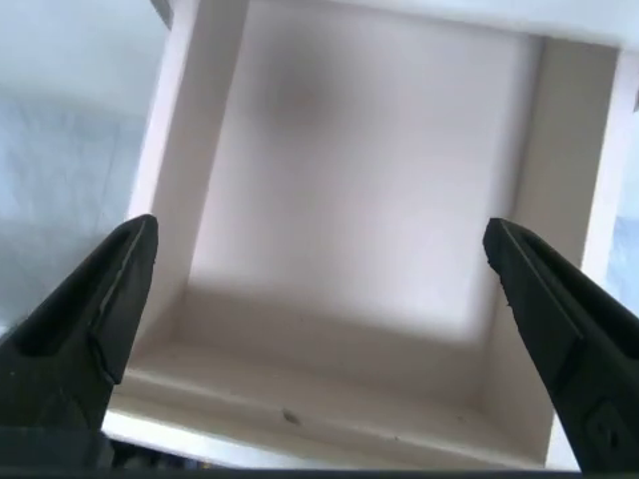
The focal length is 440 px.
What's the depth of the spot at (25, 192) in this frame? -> Looks like 85.3 cm.
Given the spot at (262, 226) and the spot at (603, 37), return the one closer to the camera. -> The spot at (603, 37) is closest.
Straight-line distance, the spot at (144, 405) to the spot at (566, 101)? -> approx 40.9 cm
